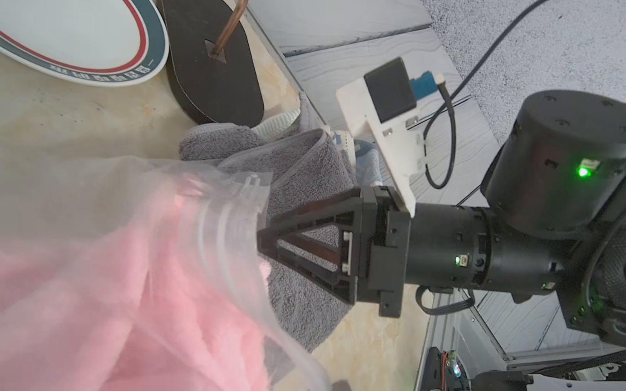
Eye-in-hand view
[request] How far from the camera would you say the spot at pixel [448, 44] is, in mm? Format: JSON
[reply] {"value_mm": 498}
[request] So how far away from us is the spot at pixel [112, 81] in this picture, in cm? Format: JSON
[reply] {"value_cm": 27.7}
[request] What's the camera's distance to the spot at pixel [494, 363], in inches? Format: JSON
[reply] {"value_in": 26.0}
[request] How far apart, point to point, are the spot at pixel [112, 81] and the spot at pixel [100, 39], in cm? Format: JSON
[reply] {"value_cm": 5.0}
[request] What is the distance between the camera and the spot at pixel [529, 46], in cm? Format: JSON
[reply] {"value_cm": 45.7}
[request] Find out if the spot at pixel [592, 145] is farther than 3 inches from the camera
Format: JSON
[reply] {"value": true}
